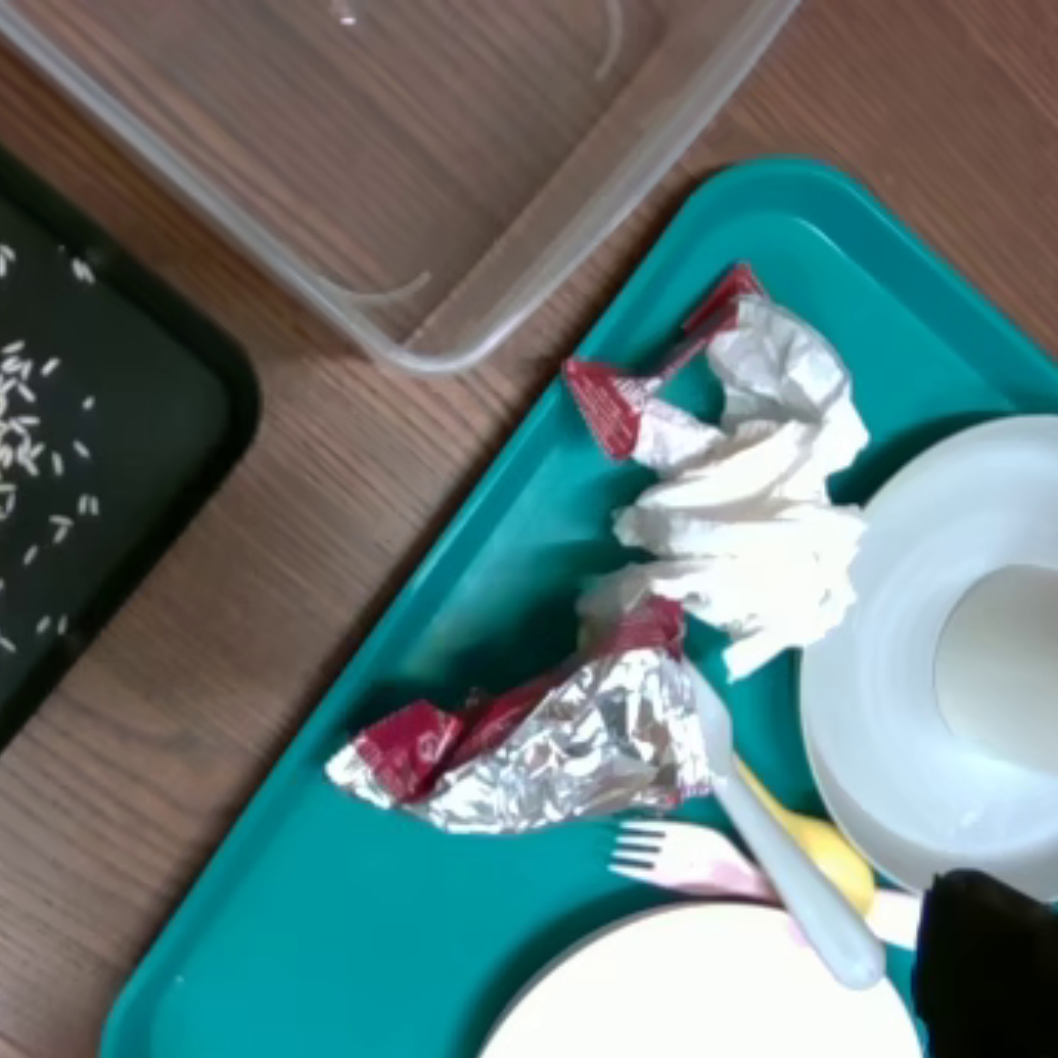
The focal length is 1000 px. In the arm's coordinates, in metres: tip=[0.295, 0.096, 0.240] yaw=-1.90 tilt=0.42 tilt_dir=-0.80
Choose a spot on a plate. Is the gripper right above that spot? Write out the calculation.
Plate: at (1047, 492)
Going straight down, the gripper lands at: (296, 595)
Error right in the image ≈ 0.281 m
Error up in the image ≈ 0.037 m
Image right, in the arm's axes = (cos(yaw), sin(yaw)) = (cos(-1.90), sin(-1.90)) = (-0.323, -0.946)
Image up, in the arm's axes = (-sin(yaw), cos(yaw)) = (0.946, -0.323)
Move = error right * image right + error up * image up = 0.281 * (-0.323, -0.946) + 0.037 * (0.946, -0.323) = (-0.056, -0.278) m
Target = tip + move = (0.295, 0.096) + (-0.056, -0.278) = (0.239, -0.182) m
Distance to move = sqrt((-0.056)^2 + (-0.278)^2) = 0.284 m
Lined up (within 0.02 m)? 0.284 >= 0.02, so no
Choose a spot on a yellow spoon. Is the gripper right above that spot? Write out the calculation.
Yellow spoon: at (823, 844)
Going straight down, the gripper lands at: (296, 595)
Error right in the image ≈ 0.186 m
Error up in the image ≈ -0.091 m
Image right, in the arm's axes = (cos(yaw), sin(yaw)) = (cos(-1.90), sin(-1.90)) = (-0.323, -0.946)
Image up, in the arm's axes = (-sin(yaw), cos(yaw)) = (0.946, -0.323)
Move = error right * image right + error up * image up = 0.186 * (-0.323, -0.946) + (-0.091) * (0.946, -0.323) = (-0.146, -0.147) m
Target = tip + move = (0.295, 0.096) + (-0.146, -0.147) = (0.149, -0.051) m
Distance to move = sqrt((-0.146)^2 + (-0.147)^2) = 0.207 m
Lined up (within 0.02 m)? 0.207 >= 0.02, so no
